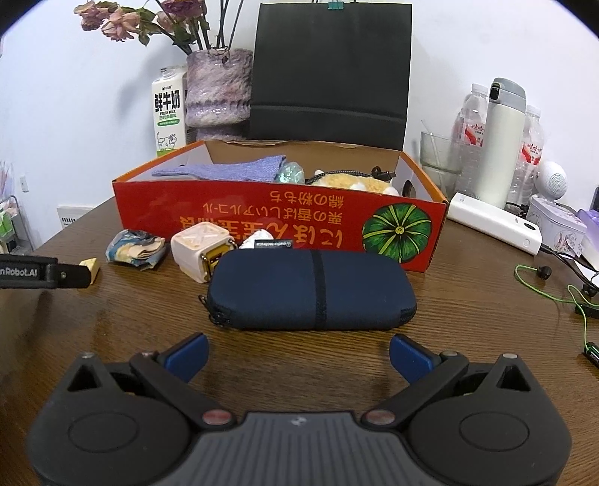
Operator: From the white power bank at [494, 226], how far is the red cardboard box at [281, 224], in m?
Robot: around 0.293 metres
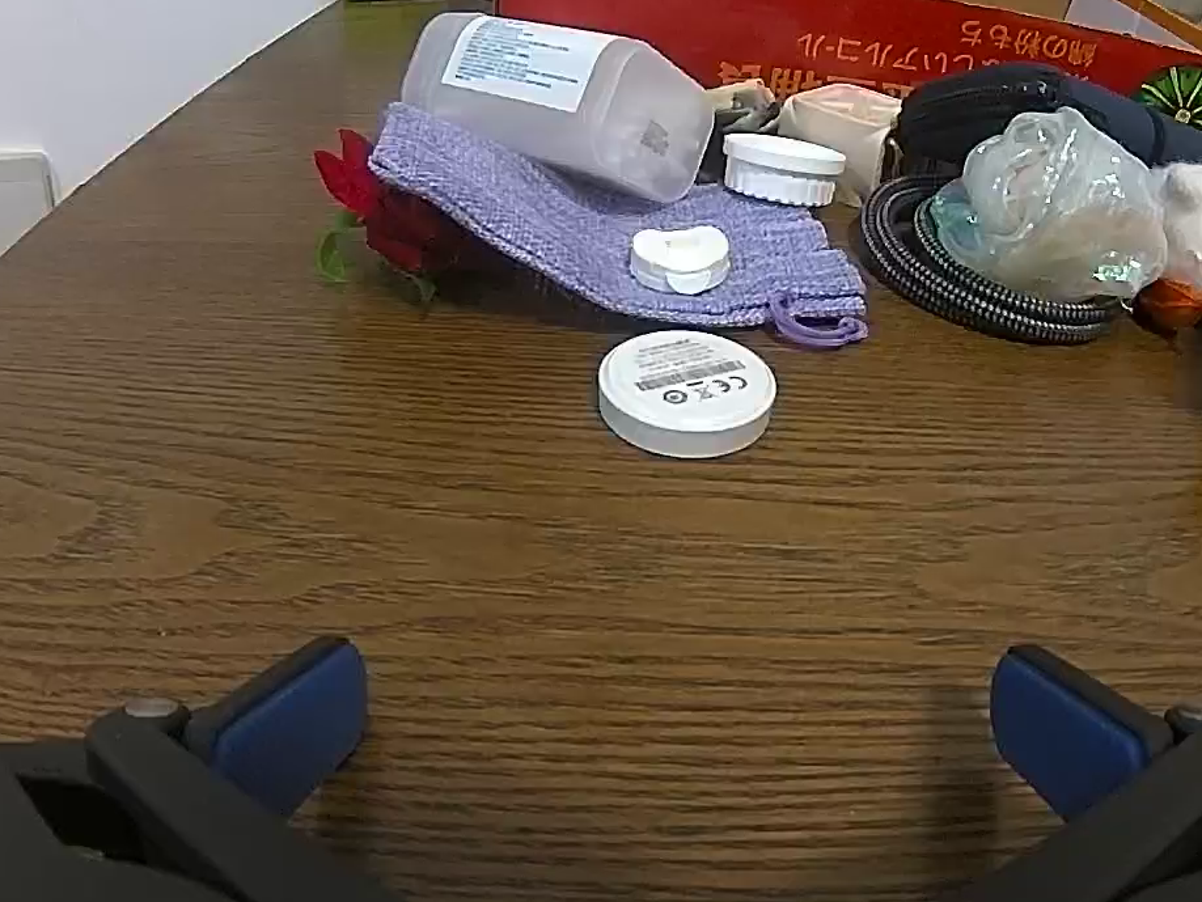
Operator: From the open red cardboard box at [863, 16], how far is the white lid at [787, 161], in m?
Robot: around 0.093 metres
